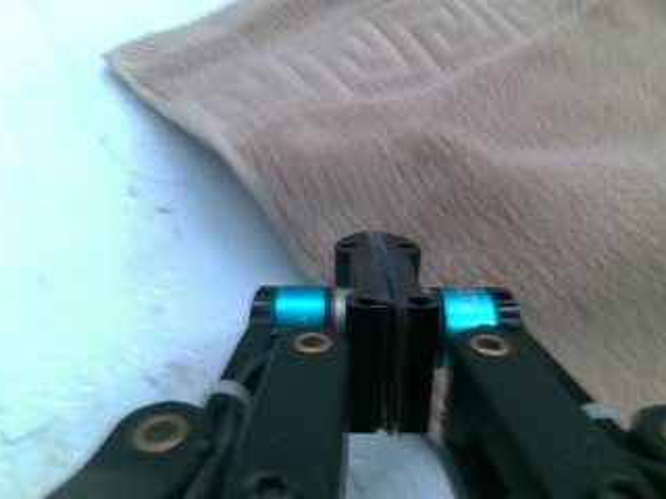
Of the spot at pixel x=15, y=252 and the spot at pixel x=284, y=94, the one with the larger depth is the spot at pixel x=284, y=94.
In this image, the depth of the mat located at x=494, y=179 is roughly 0.137 m.
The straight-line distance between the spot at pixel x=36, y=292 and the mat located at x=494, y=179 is 0.140 m.
